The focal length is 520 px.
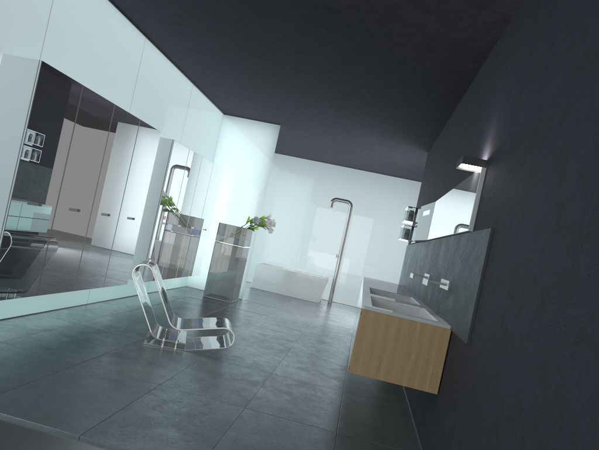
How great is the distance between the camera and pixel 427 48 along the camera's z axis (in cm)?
554

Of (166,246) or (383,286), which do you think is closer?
(383,286)

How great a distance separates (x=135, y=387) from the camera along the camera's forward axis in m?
4.34

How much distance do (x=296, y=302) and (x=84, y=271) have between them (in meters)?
6.98

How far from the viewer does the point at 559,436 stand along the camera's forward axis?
73.0 inches

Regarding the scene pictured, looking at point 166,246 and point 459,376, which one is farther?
point 166,246

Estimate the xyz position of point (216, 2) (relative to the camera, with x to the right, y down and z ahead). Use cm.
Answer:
(-88, -250, 554)

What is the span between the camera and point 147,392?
4.29m

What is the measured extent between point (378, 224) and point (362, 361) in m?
10.4

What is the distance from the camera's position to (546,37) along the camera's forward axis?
325 centimetres

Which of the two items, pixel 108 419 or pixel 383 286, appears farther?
pixel 383 286

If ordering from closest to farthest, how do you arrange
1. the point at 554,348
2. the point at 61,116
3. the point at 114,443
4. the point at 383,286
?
the point at 554,348 → the point at 114,443 → the point at 61,116 → the point at 383,286

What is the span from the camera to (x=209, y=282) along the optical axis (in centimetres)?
1023

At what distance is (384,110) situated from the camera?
8217mm

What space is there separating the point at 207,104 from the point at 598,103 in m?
8.68

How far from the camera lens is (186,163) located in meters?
8.58

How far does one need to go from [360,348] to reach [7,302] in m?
3.82

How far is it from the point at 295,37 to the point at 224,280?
541 cm

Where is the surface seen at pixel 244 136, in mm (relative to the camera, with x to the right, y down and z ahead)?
(-1166, -2130, 11056)

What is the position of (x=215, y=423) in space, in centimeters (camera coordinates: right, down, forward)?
(-64, 142, 395)

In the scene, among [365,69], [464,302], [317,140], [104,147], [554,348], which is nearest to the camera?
[554,348]

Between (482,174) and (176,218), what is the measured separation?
5677 millimetres

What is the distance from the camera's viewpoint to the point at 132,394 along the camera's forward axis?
4164 mm
